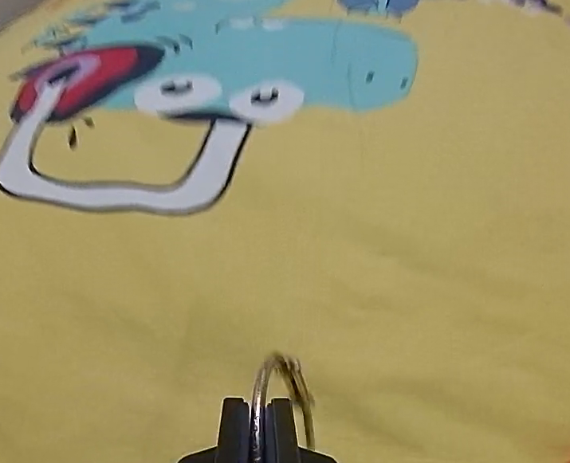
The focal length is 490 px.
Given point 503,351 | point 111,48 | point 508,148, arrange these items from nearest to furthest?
point 503,351 → point 508,148 → point 111,48

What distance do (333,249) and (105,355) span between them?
140mm

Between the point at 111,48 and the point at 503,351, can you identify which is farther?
the point at 111,48

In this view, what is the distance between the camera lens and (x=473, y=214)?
0.303 metres

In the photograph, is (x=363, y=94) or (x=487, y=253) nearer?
(x=487, y=253)

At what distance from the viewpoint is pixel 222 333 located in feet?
0.801

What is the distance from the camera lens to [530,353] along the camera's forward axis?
223mm

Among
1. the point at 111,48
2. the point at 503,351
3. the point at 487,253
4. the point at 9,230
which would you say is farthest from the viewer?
the point at 111,48

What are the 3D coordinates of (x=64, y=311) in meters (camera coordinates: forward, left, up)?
(0.259, 0.126, -0.044)

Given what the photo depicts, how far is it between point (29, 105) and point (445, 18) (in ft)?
1.845

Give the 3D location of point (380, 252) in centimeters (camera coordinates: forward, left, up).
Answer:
(27.9, -5.5, -1.1)

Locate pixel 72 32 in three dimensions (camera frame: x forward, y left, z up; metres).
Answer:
(0.665, 0.318, 0.316)

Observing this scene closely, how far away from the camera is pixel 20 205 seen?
338 mm

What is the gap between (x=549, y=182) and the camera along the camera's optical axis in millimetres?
334

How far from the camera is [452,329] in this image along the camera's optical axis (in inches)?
9.30

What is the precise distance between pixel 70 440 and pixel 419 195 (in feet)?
0.833

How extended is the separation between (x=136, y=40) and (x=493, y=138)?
0.452 meters

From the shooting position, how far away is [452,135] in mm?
381

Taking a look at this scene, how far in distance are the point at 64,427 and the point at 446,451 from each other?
17.9cm

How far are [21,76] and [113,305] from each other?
466mm

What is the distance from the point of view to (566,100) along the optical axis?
1.499 ft

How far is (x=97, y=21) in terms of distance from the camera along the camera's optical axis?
685 millimetres
